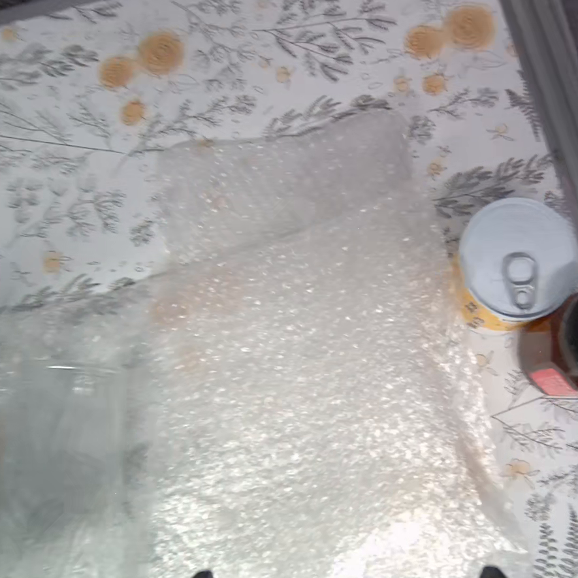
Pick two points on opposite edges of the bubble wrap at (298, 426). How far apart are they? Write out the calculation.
True size: about 24.5 cm
Opposite edges: (149, 457), (478, 390)
Size in pixels = sqrt((478 - 149)^2 + (457 - 390)^2) = 336 px
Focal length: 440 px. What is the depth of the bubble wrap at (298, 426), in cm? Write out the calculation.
Depth = focal length * true size / size in pixels = 440 * 24.5 / 336 = 32.1 cm
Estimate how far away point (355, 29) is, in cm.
37.6
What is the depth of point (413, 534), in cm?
29.5
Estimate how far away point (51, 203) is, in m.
0.36
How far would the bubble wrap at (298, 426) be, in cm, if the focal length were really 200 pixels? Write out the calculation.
Depth = focal length * true size / size in pixels = 200 * 24.5 / 336 = 14.6 cm
